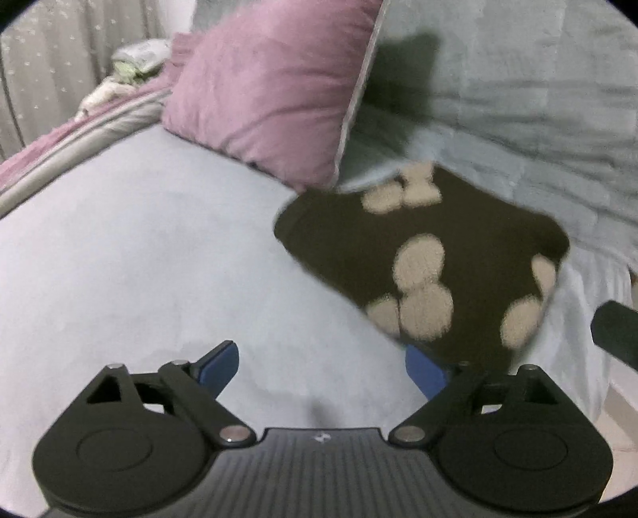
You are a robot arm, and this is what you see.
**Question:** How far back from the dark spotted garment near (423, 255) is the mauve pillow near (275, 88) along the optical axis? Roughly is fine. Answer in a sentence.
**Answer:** The camera's distance to the mauve pillow near (275, 88) is greater than its distance to the dark spotted garment near (423, 255) by 5 inches.

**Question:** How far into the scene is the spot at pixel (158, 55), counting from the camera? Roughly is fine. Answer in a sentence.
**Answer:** From the lens, the spot at pixel (158, 55) is about 43 inches away.

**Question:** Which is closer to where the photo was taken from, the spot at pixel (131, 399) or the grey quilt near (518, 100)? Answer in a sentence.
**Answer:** Of the spot at pixel (131, 399) and the grey quilt near (518, 100), the shallower in depth is the spot at pixel (131, 399).

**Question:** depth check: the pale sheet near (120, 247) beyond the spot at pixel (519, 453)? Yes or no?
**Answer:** Yes

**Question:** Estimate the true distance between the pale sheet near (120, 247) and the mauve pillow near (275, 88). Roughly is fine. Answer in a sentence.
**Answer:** The direct distance between the pale sheet near (120, 247) and the mauve pillow near (275, 88) works out to 12 inches.

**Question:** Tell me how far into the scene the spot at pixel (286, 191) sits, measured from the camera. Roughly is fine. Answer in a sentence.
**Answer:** In camera coordinates, the spot at pixel (286, 191) has a depth of 16 inches.

